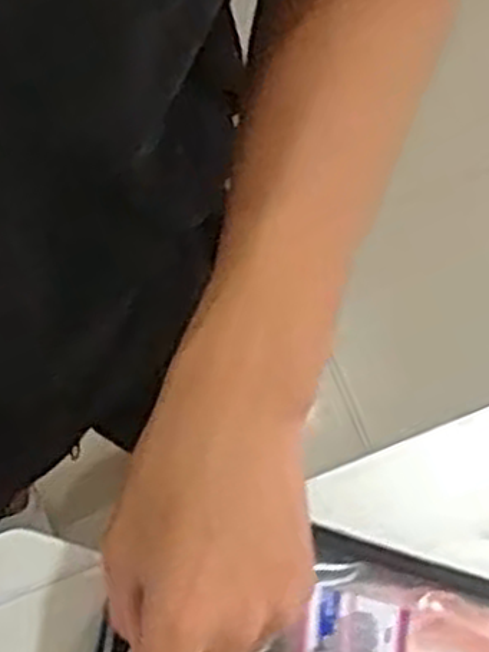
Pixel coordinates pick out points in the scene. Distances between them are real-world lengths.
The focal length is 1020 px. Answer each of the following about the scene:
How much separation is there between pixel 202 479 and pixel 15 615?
16.8 cm

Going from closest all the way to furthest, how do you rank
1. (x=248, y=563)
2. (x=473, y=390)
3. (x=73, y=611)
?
(x=248, y=563), (x=73, y=611), (x=473, y=390)

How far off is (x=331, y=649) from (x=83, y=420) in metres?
0.334

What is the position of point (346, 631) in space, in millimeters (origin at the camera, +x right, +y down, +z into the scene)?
(47, 140, 463)

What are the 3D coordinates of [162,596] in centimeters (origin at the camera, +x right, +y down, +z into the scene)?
(-3.0, 10.1, 37.4)

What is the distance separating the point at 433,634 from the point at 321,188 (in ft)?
0.713

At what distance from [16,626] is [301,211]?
0.247m

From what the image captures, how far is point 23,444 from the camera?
72.9cm

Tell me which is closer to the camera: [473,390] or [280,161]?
[280,161]

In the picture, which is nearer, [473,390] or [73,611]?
[73,611]

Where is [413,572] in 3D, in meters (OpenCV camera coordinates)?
(0.082, 0.119, 0.491)

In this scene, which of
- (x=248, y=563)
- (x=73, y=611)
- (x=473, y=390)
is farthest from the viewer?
(x=473, y=390)

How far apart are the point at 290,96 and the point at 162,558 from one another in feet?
0.606

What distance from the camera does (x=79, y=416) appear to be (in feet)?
2.423

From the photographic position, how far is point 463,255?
168.1 cm

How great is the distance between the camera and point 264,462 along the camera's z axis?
1.300 feet

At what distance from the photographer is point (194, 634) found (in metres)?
0.364

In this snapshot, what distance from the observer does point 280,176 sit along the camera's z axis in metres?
0.413

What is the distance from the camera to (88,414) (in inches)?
29.12

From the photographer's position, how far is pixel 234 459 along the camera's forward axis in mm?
388

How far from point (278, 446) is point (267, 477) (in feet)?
0.047

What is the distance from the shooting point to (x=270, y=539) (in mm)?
390

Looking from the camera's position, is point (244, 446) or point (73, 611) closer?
point (244, 446)
